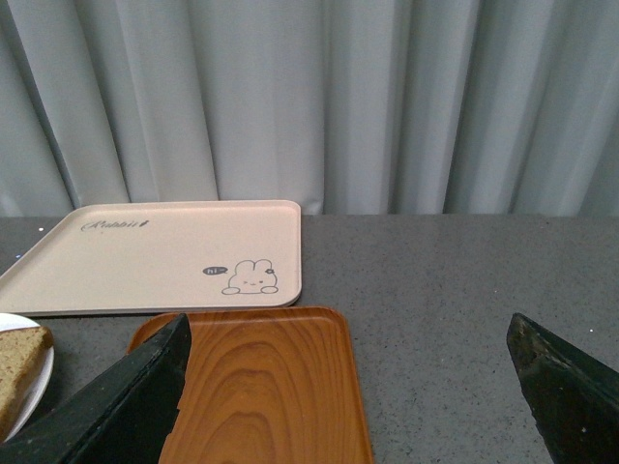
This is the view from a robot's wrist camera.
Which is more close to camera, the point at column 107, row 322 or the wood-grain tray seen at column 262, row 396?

the wood-grain tray seen at column 262, row 396

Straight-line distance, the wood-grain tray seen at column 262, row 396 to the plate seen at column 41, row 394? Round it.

approximately 19 cm

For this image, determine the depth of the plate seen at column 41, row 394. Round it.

approximately 32 cm

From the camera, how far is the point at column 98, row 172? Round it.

approximately 61 cm

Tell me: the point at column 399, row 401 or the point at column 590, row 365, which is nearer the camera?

the point at column 590, row 365

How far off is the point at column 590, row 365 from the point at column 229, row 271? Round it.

approximately 47 cm

